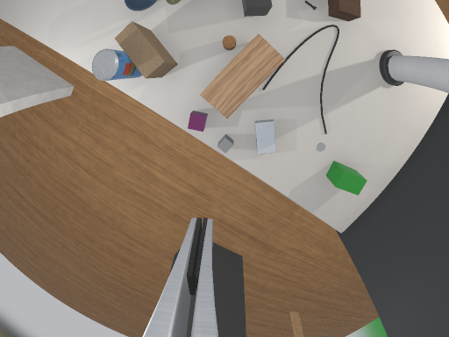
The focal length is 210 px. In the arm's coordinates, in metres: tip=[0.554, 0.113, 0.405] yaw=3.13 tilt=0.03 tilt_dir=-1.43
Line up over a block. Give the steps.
Block: at (225, 143)
Where the gripper would land: (222, 112)
Error right in the image ≈ 0.009 m
Error up in the image ≈ -0.058 m
Image right, in the arm's axes = (cos(yaw), sin(yaw)) = (cos(3.13), sin(3.13)) = (-1.000, 0.012)
Image up, in the arm's axes = (-sin(yaw), cos(yaw)) = (-0.012, -1.000)
Move = error right × image right + error up × image up = 0.009 × (-1.000, 0.012) + (-0.058) × (-0.012, -1.000) = (-0.008, 0.058) m
Goal = tip + move = (0.554, 0.113) + (-0.008, 0.058) = (0.546, 0.171) m
Distance to move = √((-0.008)² + 0.058²) = 0.059 m
Lined up already (within 0.02 m)? 0.059 ≥ 0.02, so no
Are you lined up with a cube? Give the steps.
Cube: at (197, 120)
Where the gripper would land: (222, 112)
Error right in the image ≈ -0.048 m
Error up in the image ≈ -0.013 m
Image right, in the arm's axes = (cos(yaw), sin(yaw)) = (cos(3.13), sin(3.13)) = (-1.000, 0.012)
Image up, in the arm's axes = (-sin(yaw), cos(yaw)) = (-0.012, -1.000)
Move = error right × image right + error up × image up = -0.048 × (-1.000, 0.012) + (-0.013) × (-0.012, -1.000) = (0.048, 0.012) m
Goal = tip + move = (0.554, 0.113) + (0.048, 0.012) = (0.602, 0.125) m
Distance to move = √(0.048² + 0.012²) = 0.049 m
Lined up (within 0.02 m)? 0.049 ≥ 0.02, so no
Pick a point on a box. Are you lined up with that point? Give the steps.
Box: at (146, 51)
Where the gripper would land: (222, 112)
Error right in the image ≈ -0.128 m
Error up in the image ≈ 0.122 m
Image right, in the arm's axes = (cos(yaw), sin(yaw)) = (cos(3.13), sin(3.13)) = (-1.000, 0.012)
Image up, in the arm's axes = (-sin(yaw), cos(yaw)) = (-0.012, -1.000)
Move = error right × image right + error up × image up = -0.128 × (-1.000, 0.012) + 0.122 × (-0.012, -1.000) = (0.127, -0.124) m
Goal = tip + move = (0.554, 0.113) + (0.127, -0.124) = (0.681, -0.011) m
Distance to move = √(0.127² + (-0.124)²) = 0.177 m
Lined up (within 0.02 m)? 0.177 ≥ 0.02, so no
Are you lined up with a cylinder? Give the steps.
Cylinder: at (229, 42)
Where the gripper would land: (222, 112)
Error right in the image ≈ 0.007 m
Error up in the image ≈ 0.141 m
Image right, in the arm's axes = (cos(yaw), sin(yaw)) = (cos(3.13), sin(3.13)) = (-1.000, 0.012)
Image up, in the arm's axes = (-sin(yaw), cos(yaw)) = (-0.012, -1.000)
Move = error right × image right + error up × image up = 0.007 × (-1.000, 0.012) + 0.141 × (-0.012, -1.000) = (-0.009, -0.141) m
Goal = tip + move = (0.554, 0.113) + (-0.009, -0.141) = (0.545, -0.028) m
Distance to move = √((-0.009)² + (-0.141)²) = 0.141 m
Lined up (within 0.02 m)? 0.141 ≥ 0.02, so no
